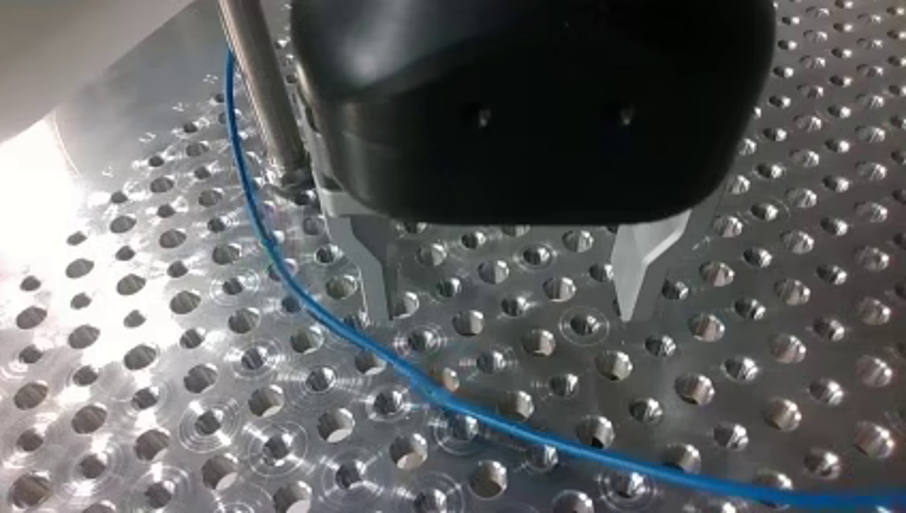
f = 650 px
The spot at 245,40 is 2.1 inches above the work surface.
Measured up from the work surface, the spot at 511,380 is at 0.0 inches.
